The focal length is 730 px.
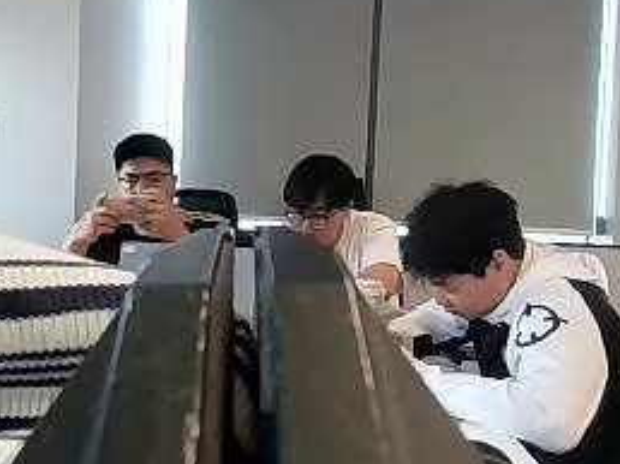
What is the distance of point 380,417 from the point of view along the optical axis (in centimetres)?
6.6

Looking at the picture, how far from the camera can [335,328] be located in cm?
7.1

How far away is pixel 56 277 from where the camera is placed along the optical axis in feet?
0.317

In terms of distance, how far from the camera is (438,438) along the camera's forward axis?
68mm

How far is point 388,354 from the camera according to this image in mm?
72
